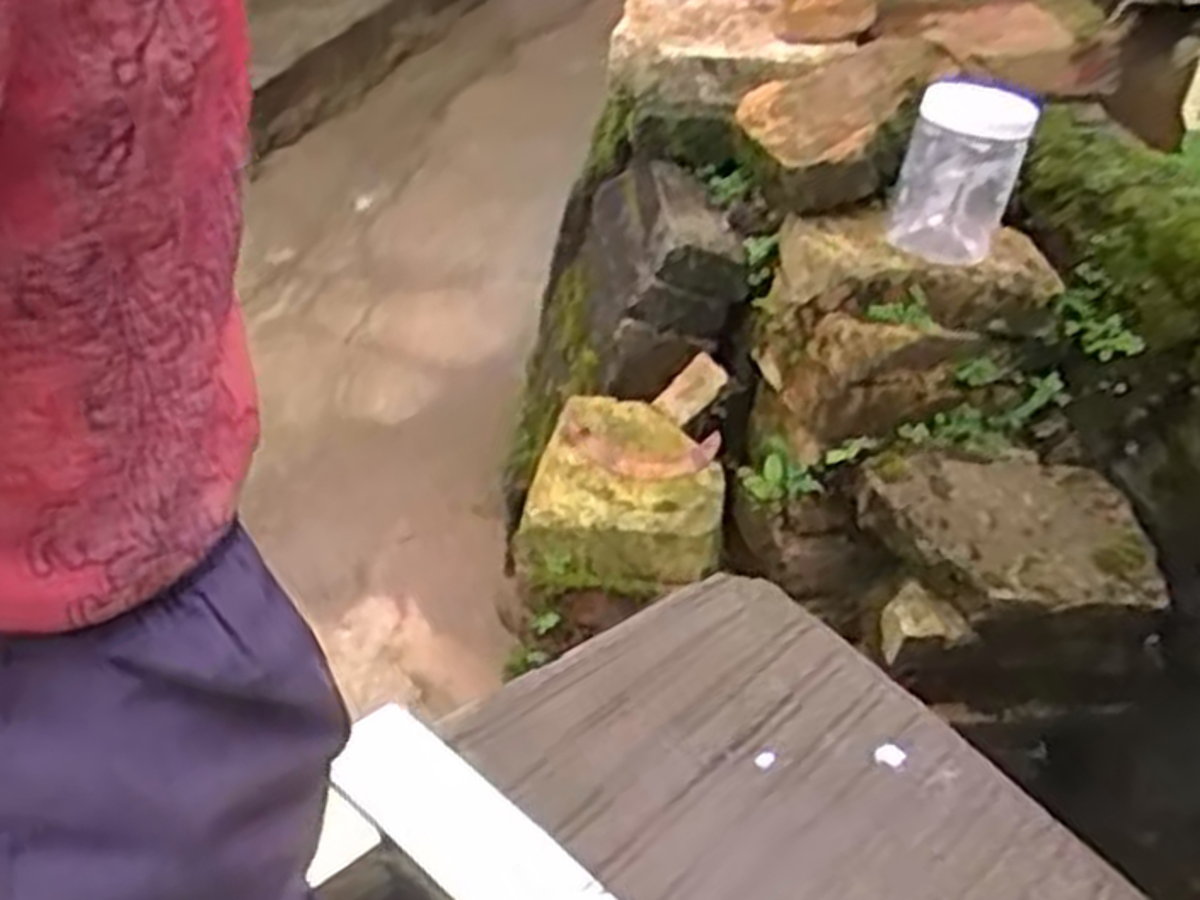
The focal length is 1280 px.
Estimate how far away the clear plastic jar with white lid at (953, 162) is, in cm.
107.5
